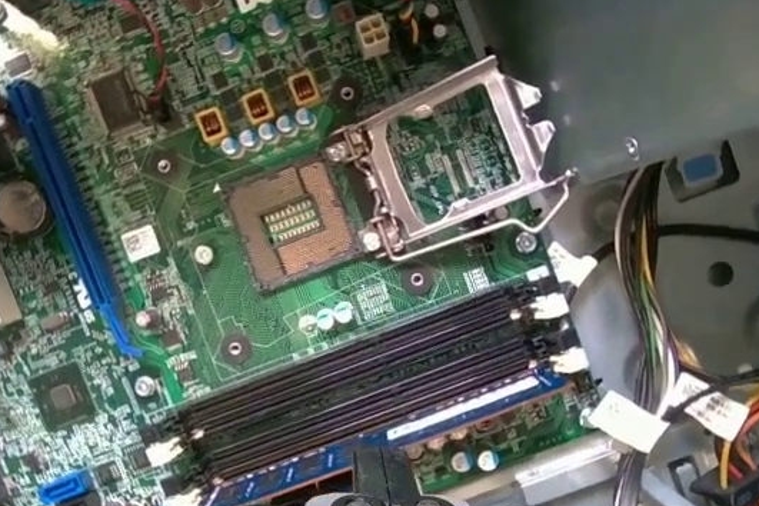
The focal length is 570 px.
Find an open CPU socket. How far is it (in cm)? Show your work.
Pixel: (299, 220)
Edge pixels: (243, 242), (341, 202)
Size in the image = √((341 - 243)² + (242 - 202)²) = 106 px
True size ≈ 4.0 cm
Depth = focal length · true size / size in the image = 570 · 4.0 / 106 = 21.5 cm
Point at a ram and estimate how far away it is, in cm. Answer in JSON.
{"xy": [490, 408], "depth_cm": 18.5}
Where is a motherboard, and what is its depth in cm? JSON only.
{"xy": [242, 329], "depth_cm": 22.0}
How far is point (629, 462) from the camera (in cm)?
19.3
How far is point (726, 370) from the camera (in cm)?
22.6
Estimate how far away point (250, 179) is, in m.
0.214
